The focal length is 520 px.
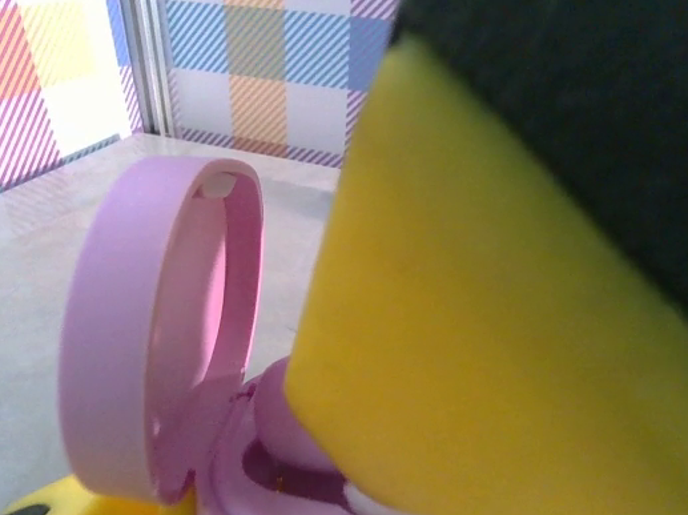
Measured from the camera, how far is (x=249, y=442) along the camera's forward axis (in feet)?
0.213

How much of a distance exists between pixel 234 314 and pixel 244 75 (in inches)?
26.86

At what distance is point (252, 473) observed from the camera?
61mm

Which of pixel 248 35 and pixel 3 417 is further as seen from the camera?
pixel 248 35

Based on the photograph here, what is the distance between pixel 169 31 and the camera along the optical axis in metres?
0.720

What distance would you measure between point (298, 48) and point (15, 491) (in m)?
0.566

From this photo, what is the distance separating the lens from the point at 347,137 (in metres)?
0.701

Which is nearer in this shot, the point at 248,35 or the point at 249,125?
the point at 248,35

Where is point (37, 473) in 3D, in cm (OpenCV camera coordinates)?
(-16.0, 11.3, 27.5)

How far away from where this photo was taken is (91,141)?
27.26 inches

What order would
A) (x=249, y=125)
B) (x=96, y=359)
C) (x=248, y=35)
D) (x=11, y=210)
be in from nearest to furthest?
1. (x=96, y=359)
2. (x=11, y=210)
3. (x=248, y=35)
4. (x=249, y=125)

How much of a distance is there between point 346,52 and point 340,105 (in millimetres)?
68

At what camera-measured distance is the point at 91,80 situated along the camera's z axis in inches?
26.48

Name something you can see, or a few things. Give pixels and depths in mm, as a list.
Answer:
- case (177, 332): 73 mm

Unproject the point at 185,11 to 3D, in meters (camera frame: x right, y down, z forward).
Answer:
(-0.212, -0.331, 0.697)

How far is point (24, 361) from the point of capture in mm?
344

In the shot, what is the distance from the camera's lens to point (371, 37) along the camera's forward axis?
62.5cm

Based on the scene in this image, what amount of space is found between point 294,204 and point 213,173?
1.611 ft
